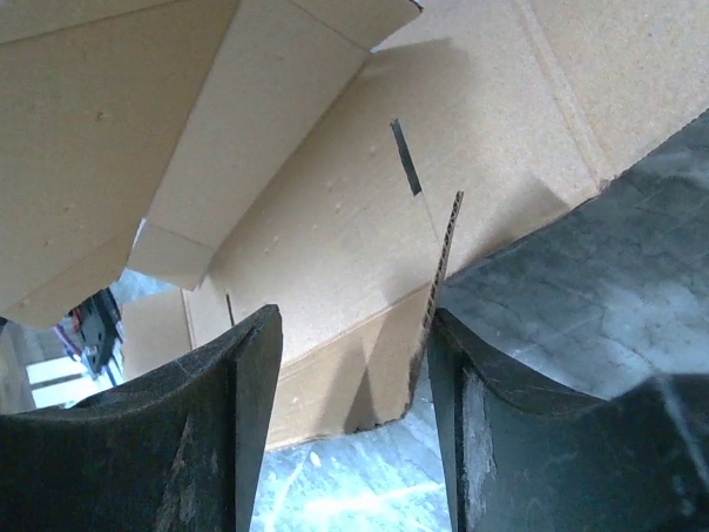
The surface at x=254, y=463 has a depth from the camera of ten centimetres.
Measured from the camera, the surface at x=289, y=250 is twenty-five centimetres away.
Along the camera's viewing axis, the surface at x=250, y=76 is twenty centimetres out.
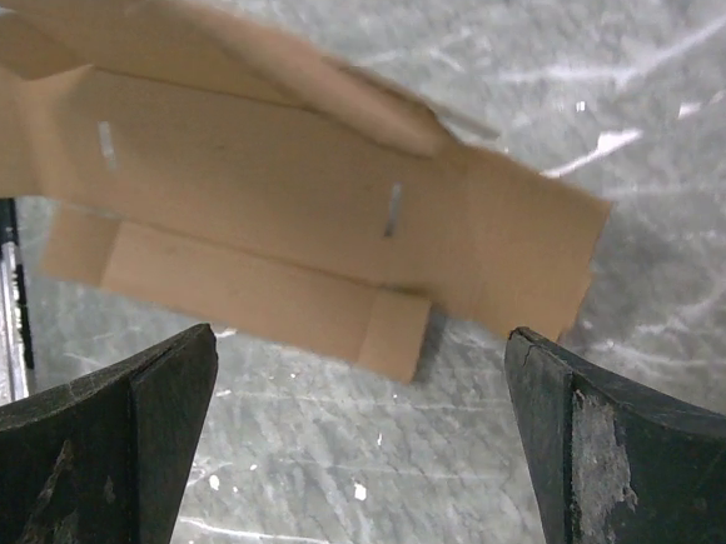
The surface at x=175, y=543 has a depth from the camera of thirty centimetres.
Measured from the camera, the surface at x=685, y=508 is six centimetres away.
Along the camera's viewing axis, the surface at x=477, y=111 is twenty-eight centimetres out.
